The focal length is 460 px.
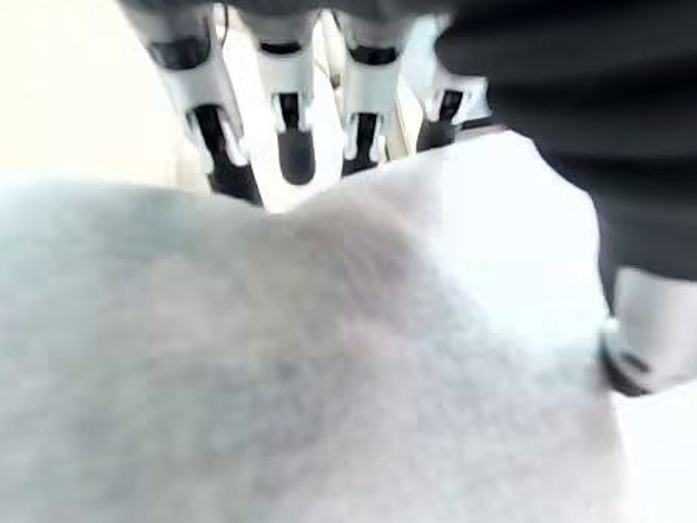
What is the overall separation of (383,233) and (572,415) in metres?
0.06

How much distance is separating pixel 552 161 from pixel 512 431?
0.06 m

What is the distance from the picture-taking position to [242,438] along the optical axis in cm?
7.6

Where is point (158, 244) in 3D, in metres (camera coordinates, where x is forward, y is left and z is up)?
(0.085, 0.035, 0.003)

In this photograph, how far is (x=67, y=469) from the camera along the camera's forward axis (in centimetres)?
6.4

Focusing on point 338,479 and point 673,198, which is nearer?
point 673,198

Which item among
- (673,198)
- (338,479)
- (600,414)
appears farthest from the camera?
(600,414)

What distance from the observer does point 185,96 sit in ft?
0.35

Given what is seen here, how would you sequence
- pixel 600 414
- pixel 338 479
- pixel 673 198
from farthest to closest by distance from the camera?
1. pixel 600 414
2. pixel 338 479
3. pixel 673 198

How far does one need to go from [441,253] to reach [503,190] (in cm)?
3.2

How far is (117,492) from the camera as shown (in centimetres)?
6.6

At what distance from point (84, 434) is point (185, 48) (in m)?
0.07

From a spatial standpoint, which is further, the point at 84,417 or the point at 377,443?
the point at 377,443

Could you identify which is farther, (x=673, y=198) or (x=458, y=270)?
(x=458, y=270)

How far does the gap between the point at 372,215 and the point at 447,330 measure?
0.03 metres

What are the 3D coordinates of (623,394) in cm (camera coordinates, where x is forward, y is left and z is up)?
(10.7, -6.3, -3.1)

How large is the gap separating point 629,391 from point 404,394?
0.176ft

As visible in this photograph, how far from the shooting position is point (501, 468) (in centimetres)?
9.5

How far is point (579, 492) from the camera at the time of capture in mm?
97

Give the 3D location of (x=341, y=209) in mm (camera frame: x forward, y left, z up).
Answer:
(111, 2, 13)

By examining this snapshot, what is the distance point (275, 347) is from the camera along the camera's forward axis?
3.39 inches

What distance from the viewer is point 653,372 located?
0.10 metres

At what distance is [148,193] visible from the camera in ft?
0.30
